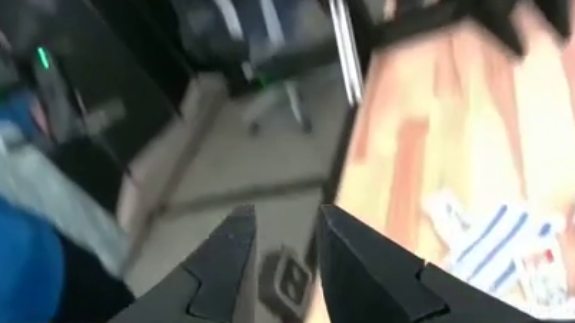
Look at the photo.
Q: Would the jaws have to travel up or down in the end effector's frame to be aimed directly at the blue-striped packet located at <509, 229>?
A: down
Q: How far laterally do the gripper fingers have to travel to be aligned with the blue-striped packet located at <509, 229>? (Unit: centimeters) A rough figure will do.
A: 20 right
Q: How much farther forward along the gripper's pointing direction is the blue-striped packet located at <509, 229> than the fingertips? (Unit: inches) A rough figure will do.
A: 9
